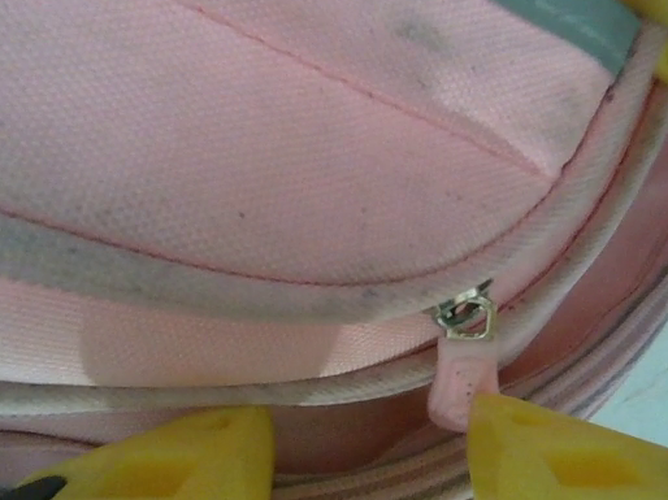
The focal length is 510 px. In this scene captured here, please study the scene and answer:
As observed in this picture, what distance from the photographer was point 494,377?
8.9 centimetres

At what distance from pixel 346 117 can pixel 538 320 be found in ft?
0.18

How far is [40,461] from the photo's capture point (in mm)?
95

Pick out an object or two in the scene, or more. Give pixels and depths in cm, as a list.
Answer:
- metal slider (468,314): 8.6 cm

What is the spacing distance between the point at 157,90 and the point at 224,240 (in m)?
0.02

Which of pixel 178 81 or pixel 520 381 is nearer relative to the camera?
pixel 178 81

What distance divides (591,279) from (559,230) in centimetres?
3.7

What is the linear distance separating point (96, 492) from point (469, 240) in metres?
0.06

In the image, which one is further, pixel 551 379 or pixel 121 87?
pixel 551 379

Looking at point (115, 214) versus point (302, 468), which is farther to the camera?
point (302, 468)

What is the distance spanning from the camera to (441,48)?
0.06m

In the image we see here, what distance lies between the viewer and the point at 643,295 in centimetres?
11.4

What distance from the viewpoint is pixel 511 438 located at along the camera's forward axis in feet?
0.24

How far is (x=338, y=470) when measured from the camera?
0.10 m

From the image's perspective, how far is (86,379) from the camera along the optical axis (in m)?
0.08

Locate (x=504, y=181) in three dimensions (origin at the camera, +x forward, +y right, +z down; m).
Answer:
(0.074, 0.025, -0.010)

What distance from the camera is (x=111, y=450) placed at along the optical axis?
2.91 inches

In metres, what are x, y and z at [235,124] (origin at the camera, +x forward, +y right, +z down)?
(0.064, -0.012, -0.016)
